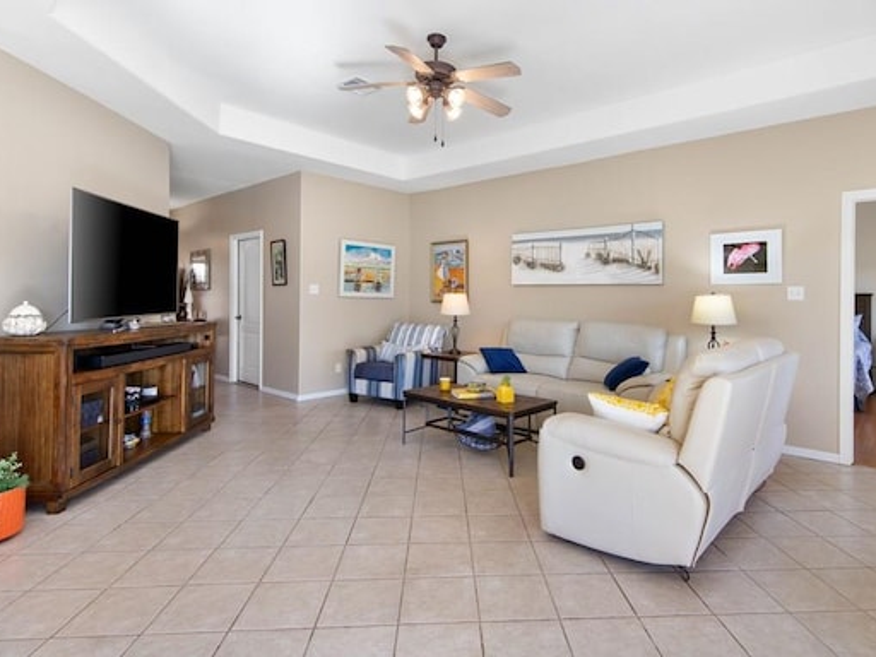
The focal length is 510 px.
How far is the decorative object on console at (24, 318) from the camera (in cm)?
269.9
